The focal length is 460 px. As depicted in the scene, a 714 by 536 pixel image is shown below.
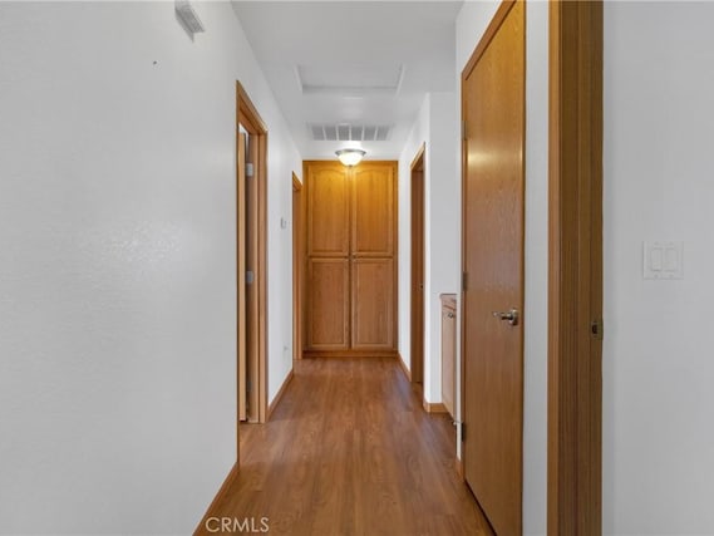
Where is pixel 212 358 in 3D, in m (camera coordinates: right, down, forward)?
(-0.64, 0.40, 2.03)

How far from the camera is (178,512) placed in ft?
5.28

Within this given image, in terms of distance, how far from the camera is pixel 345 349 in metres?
5.55

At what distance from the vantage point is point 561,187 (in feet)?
4.22

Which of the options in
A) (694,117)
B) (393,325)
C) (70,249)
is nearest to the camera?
(70,249)

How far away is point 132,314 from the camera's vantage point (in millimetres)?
1285

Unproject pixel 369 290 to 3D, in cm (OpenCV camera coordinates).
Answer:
(15, 27, 556)

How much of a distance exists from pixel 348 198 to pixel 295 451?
3.44 m

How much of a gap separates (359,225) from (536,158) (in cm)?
415

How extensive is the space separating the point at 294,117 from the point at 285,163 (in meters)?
0.42

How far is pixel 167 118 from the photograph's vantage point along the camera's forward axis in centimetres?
152

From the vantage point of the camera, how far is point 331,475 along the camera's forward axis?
2.40m

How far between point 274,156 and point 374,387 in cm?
218

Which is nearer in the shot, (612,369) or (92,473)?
(92,473)

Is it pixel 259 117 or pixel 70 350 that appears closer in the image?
pixel 70 350

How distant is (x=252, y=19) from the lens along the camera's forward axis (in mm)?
2424

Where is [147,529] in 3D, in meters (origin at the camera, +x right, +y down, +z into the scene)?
(-0.63, 0.78, 1.37)

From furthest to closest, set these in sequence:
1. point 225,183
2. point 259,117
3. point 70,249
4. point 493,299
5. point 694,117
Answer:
point 259,117 → point 225,183 → point 493,299 → point 694,117 → point 70,249

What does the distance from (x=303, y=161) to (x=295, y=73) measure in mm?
2459

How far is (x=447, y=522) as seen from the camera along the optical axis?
196 centimetres

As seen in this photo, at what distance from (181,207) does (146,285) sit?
0.38 meters

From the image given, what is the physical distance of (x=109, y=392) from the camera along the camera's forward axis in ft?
3.79

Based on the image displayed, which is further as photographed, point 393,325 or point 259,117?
point 393,325
